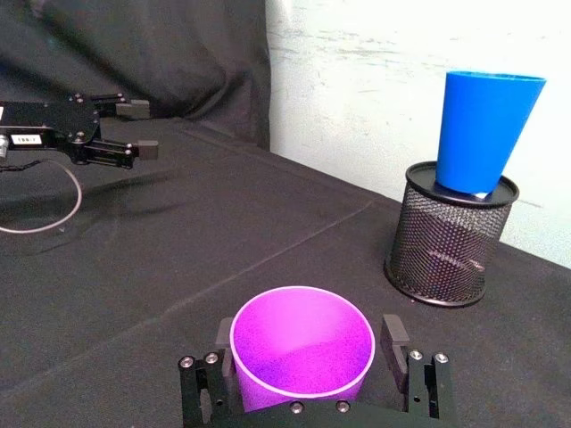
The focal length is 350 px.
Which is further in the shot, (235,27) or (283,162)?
(235,27)

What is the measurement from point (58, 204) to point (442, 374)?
450 mm

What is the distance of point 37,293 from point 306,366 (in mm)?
244

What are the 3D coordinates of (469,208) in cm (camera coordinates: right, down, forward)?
(13.2, -0.4, 24.9)

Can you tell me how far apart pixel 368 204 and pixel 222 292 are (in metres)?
0.240

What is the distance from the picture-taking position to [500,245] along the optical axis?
377 millimetres

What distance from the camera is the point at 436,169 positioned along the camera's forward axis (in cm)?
28.1

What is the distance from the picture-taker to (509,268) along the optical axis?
33.9 cm

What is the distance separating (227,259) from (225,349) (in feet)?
0.654

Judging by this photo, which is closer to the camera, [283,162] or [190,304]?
[190,304]

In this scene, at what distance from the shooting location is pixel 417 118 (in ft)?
2.262

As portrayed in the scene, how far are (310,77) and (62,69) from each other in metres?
0.532

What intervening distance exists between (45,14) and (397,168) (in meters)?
0.722

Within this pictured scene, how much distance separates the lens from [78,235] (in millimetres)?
366

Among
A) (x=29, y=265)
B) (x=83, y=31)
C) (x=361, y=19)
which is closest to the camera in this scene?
(x=29, y=265)

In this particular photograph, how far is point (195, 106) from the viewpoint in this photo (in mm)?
797

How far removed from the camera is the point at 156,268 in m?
0.324

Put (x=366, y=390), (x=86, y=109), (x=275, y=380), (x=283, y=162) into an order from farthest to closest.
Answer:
(x=283, y=162)
(x=86, y=109)
(x=366, y=390)
(x=275, y=380)

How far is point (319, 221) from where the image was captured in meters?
0.416

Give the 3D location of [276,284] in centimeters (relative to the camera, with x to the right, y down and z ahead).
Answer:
(-0.8, 6.2, 31.0)

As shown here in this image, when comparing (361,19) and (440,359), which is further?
(361,19)

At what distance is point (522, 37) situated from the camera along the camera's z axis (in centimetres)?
52.5

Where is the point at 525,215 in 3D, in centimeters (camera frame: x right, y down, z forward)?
(41.0, 0.1, 59.2)
